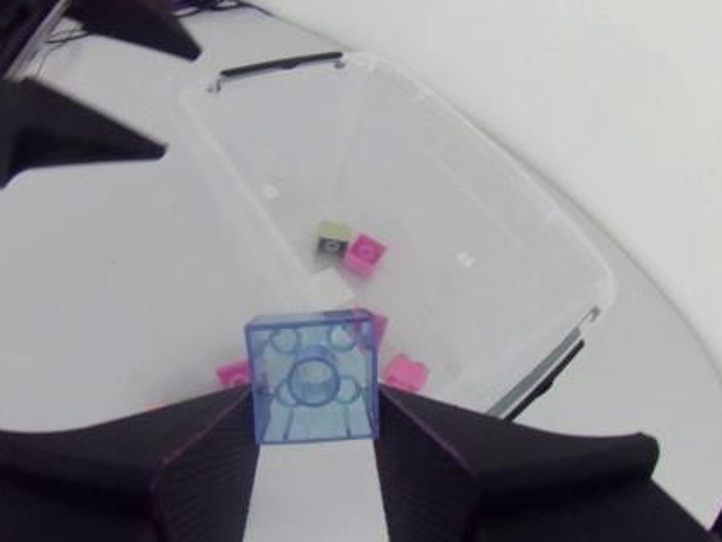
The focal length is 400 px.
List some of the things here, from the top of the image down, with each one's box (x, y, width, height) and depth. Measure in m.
clear plastic bin: [177, 54, 438, 362], 0.295 m
pink toy brick: [343, 234, 45, 43], 0.380 m
pink toy brick: [383, 353, 46, 40], 0.307 m
pink toy brick: [216, 360, 33, 28], 0.303 m

